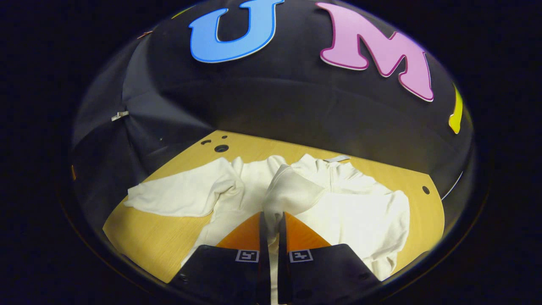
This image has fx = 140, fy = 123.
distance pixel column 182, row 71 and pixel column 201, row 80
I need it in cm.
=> ~10.6 cm
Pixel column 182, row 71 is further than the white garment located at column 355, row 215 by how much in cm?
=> ~10.0 cm
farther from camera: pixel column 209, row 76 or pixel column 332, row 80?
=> pixel column 209, row 76
